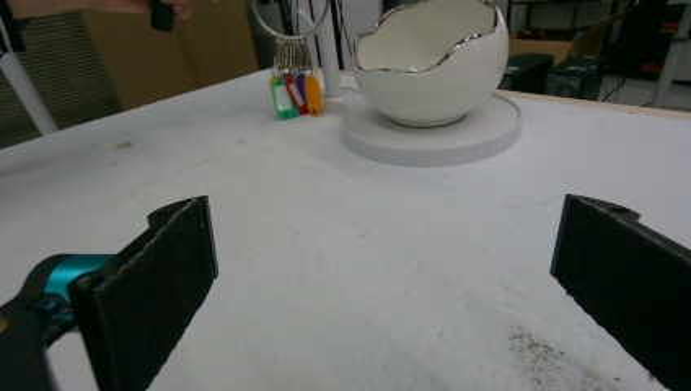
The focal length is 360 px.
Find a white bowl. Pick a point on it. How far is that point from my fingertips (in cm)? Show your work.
Where the fingertips would meet: pixel (373, 215), depth ≈ 11.2 cm
White bowl: pixel (418, 77), depth ≈ 26.8 cm
Forward = object depth - fingertip depth = 26.8 - 11.2 = 15.6 cm
Right of the fingertips ≈ 4.6 cm
Down from the fingertips ≈ -9.5 cm
Straight-line distance = sqrt(forward^2 + right^2 + down^2) = sqrt(15.6^2 + 4.6^2 + (-9.5)^2) = 18.8 cm
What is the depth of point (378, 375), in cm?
14.2
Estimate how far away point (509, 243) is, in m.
0.197
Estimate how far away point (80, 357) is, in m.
0.169
